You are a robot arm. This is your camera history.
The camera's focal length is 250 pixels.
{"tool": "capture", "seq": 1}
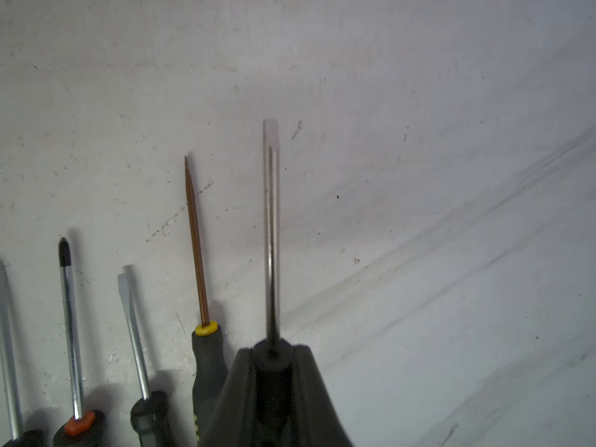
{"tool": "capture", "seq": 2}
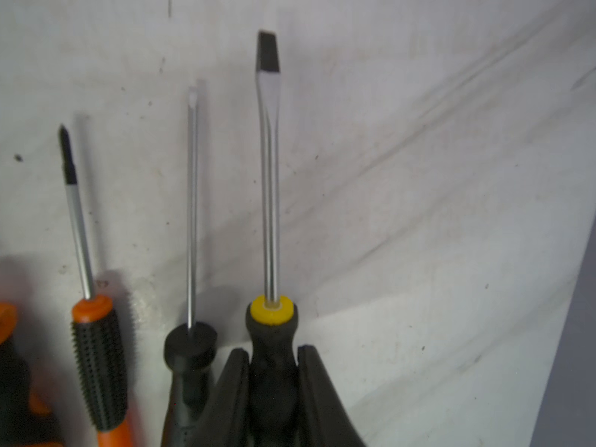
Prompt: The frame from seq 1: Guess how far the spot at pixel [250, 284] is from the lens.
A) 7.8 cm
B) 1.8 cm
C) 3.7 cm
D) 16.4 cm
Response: D)

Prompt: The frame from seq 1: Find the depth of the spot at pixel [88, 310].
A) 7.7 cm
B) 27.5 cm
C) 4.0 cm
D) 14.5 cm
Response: D)

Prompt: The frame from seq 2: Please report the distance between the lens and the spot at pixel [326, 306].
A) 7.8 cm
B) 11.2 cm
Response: B)

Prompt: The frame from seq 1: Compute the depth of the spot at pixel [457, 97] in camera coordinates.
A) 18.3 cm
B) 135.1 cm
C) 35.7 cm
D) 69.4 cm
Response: A)

